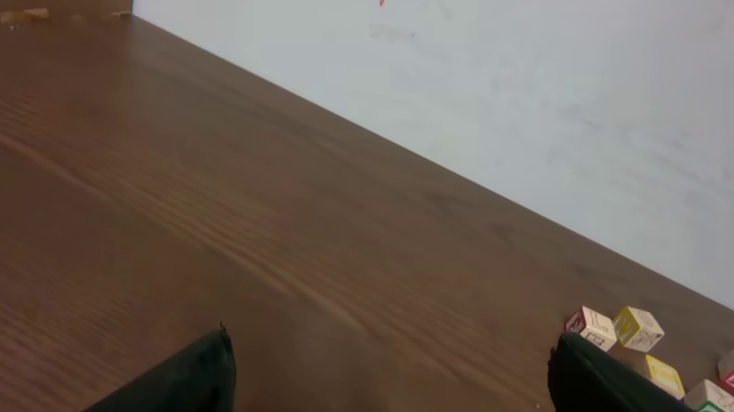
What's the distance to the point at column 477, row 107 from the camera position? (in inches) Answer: About 22.5 in from the camera.
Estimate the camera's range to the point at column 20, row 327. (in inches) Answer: It's about 9.8 in away.
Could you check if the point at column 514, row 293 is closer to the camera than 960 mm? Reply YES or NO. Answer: YES.
